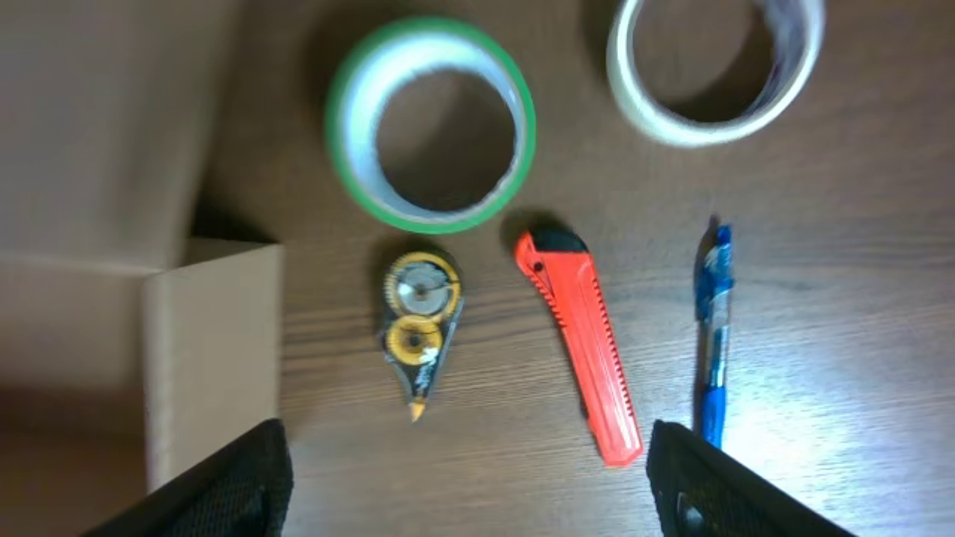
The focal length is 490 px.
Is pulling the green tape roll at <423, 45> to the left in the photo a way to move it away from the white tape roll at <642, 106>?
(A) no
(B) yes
B
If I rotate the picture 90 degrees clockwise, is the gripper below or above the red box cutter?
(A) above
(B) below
A
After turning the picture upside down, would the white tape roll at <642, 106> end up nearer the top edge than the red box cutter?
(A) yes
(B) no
B
